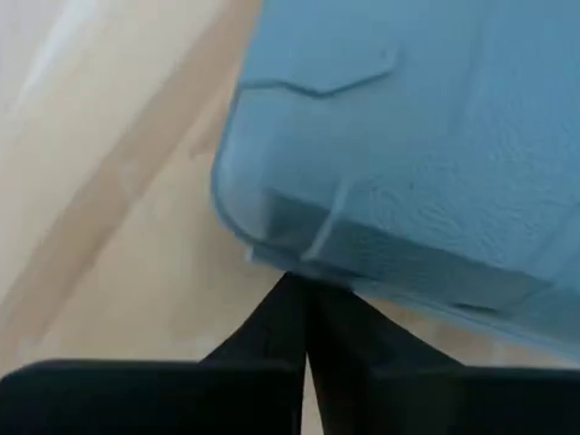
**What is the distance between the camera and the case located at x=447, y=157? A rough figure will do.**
8cm

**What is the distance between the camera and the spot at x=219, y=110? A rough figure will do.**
11cm

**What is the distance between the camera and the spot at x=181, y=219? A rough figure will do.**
11cm

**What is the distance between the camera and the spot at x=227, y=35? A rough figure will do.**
11cm

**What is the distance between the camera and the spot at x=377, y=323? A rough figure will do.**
7cm

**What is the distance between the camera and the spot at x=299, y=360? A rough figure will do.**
6cm

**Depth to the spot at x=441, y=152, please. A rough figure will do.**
8cm

